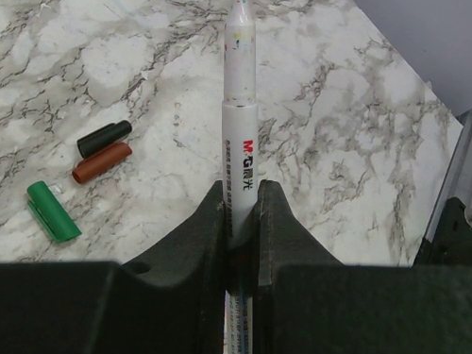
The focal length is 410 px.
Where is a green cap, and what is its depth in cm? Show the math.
Position in the image: (55, 219)
Endpoints: (30, 185), (69, 239)
Size in the image = √((69 − 30)² + (239 − 185)²) = 67 px
True size ≈ 4.1 cm
Depth = focal length × true size ÷ size in the image = 410 × 4.1 ÷ 67 = 25.1 cm
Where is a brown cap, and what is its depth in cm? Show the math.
Position in the image: (105, 160)
Endpoints: (74, 177), (128, 146)
Size in the image = √((128 − 74)² + (177 − 146)²) = 62 px
True size ≈ 4.2 cm
Depth = focal length × true size ÷ size in the image = 410 × 4.2 ÷ 62 = 27.8 cm
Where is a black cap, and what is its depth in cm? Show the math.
Position in the image: (110, 133)
Endpoints: (79, 150), (128, 122)
Size in the image = √((128 − 79)² + (150 − 122)²) = 56 px
True size ≈ 4.0 cm
Depth = focal length × true size ÷ size in the image = 410 × 4.0 ÷ 56 = 29.3 cm
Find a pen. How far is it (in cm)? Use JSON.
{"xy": [238, 108], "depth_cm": 10.7}
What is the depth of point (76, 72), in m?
0.309
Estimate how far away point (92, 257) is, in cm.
25.8
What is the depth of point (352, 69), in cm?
51.9
